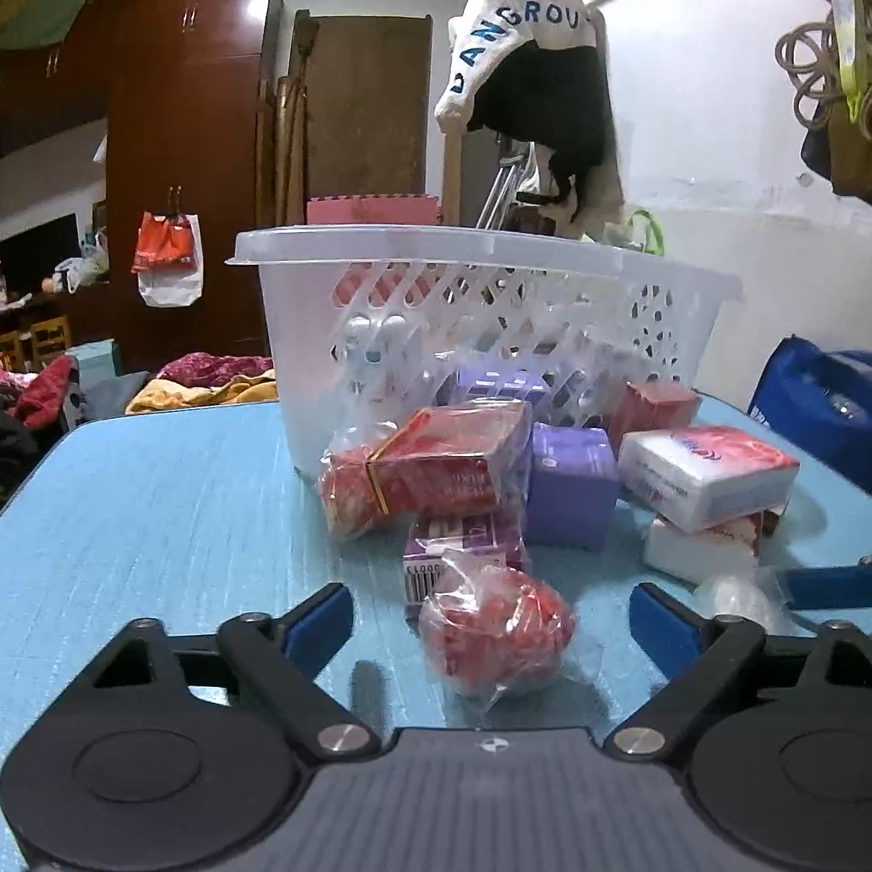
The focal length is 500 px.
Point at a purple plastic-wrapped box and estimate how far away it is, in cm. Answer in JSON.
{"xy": [573, 467], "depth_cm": 21.1}
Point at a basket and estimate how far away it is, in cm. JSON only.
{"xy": [364, 304], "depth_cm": 20.7}
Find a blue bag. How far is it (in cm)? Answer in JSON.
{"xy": [842, 386], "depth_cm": 63.8}
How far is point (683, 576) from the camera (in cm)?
20.7
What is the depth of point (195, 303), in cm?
192.6
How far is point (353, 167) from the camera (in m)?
2.277
